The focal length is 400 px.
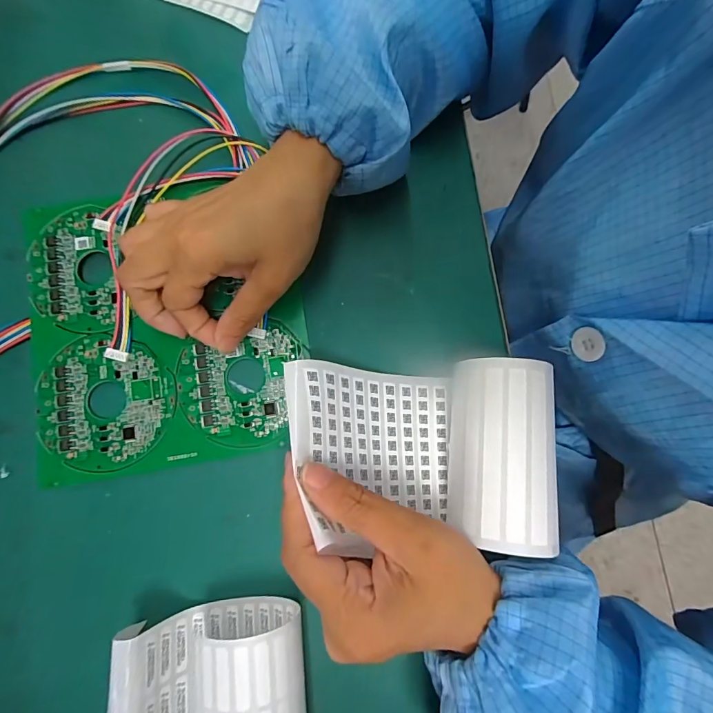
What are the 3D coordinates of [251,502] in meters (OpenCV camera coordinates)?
(-0.062, 0.086, 0.235)

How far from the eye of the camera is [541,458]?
194 millimetres

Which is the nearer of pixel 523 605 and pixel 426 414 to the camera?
pixel 523 605

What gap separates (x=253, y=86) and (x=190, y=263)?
10.3 centimetres

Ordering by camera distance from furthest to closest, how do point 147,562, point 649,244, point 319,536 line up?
point 147,562 → point 649,244 → point 319,536

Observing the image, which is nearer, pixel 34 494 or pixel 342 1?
pixel 342 1

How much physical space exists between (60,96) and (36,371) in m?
0.194

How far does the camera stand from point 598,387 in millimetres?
229

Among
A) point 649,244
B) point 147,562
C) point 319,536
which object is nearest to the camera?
point 319,536

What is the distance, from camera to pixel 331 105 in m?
0.190

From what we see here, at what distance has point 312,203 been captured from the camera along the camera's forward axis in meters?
0.210

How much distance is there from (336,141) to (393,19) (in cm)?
5.9

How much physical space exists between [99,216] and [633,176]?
0.307 meters

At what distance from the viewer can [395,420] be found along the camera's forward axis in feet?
0.757

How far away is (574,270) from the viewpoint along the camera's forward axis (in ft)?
0.771

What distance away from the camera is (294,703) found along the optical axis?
7.13 inches

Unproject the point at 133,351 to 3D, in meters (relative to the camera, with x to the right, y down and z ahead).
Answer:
(-0.137, -0.003, 0.246)

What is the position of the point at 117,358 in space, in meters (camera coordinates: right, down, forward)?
(-0.146, 0.001, 0.244)

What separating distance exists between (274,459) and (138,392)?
3.66 inches

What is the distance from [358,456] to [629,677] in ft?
0.504

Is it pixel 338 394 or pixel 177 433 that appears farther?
pixel 177 433

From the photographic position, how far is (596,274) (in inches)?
8.67

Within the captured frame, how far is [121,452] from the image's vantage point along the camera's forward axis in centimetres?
23.7
